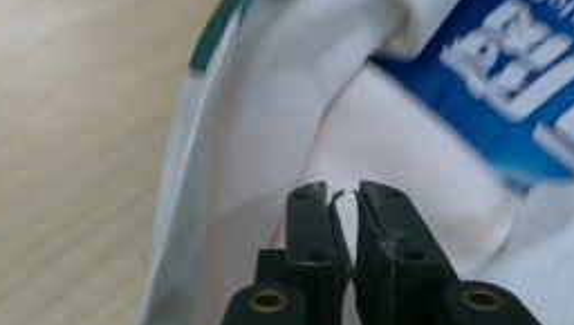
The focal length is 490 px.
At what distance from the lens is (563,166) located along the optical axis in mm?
143

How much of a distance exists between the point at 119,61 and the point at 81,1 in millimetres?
52

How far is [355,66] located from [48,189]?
0.494 ft

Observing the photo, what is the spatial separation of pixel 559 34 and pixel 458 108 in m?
0.043

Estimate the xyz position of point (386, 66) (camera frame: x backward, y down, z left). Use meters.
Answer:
(-0.163, -0.032, -0.034)

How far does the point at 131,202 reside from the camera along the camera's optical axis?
0.218 metres

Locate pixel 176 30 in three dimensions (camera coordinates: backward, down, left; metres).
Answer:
(-0.271, -0.072, 0.060)

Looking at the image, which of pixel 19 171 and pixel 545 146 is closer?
pixel 545 146

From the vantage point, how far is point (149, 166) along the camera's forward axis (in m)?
0.227

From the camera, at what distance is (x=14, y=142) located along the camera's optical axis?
23.4cm

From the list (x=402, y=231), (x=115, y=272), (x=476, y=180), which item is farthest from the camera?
(x=115, y=272)

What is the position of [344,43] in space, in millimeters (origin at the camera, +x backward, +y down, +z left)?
(-157, -38, -19)

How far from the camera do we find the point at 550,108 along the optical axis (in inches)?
5.88

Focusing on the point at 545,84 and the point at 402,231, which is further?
the point at 545,84

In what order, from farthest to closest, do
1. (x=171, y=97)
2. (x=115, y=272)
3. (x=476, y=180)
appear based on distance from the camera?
(x=171, y=97) > (x=115, y=272) > (x=476, y=180)

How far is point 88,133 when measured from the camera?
23.7 centimetres

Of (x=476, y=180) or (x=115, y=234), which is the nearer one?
(x=476, y=180)

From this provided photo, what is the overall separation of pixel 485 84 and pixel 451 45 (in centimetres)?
1.8

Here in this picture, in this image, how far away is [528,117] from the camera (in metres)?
0.150

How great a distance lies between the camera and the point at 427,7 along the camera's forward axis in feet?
0.508

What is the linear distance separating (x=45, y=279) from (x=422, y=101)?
16.4cm

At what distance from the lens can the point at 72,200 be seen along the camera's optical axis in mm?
219

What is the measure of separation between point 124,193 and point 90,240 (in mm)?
25
